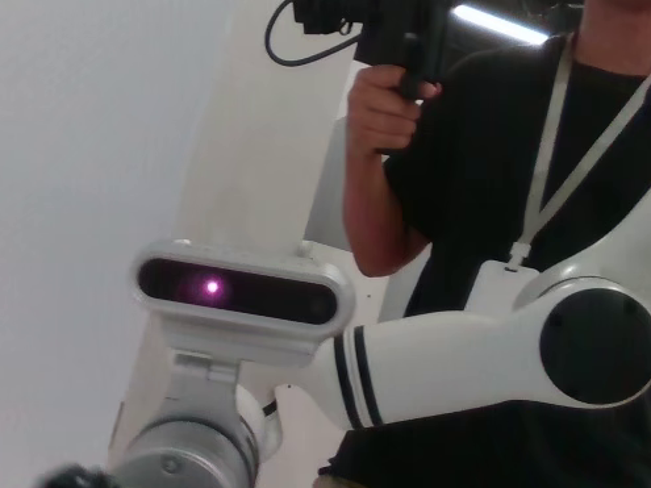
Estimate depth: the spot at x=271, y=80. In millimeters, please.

1203 mm.

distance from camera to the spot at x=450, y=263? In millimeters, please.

893 mm.

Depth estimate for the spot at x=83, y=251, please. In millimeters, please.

619 mm.

